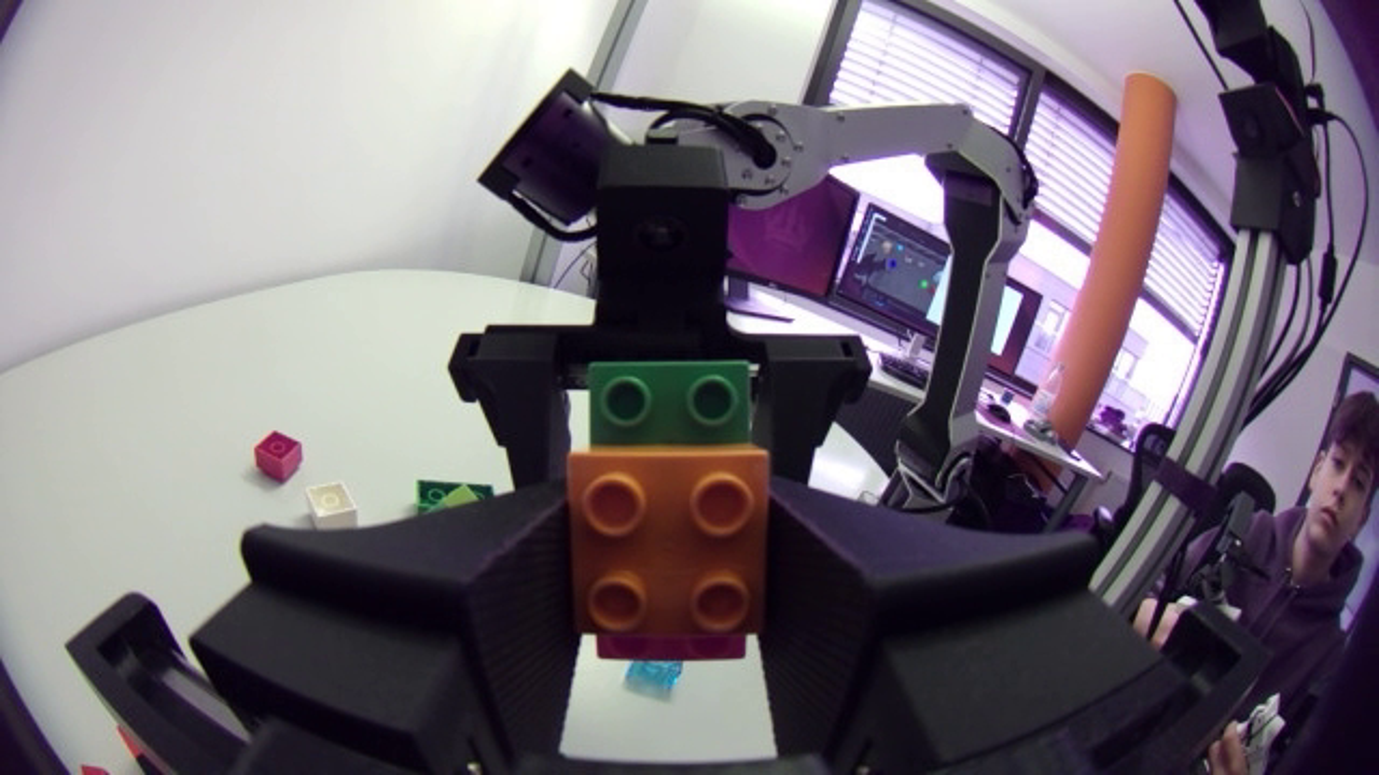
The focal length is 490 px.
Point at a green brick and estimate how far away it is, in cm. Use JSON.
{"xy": [662, 401], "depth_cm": 9.3}
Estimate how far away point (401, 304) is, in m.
0.683
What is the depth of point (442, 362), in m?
0.569
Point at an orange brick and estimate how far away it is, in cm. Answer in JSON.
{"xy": [669, 502], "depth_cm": 8.2}
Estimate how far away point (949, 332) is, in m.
0.433
